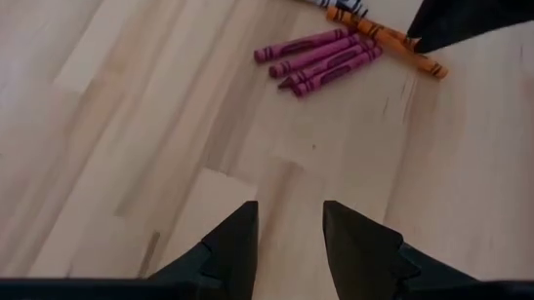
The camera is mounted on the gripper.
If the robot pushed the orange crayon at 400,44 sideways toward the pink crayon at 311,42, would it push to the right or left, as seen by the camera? Left
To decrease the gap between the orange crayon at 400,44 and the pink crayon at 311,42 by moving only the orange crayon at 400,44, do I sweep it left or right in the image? Left
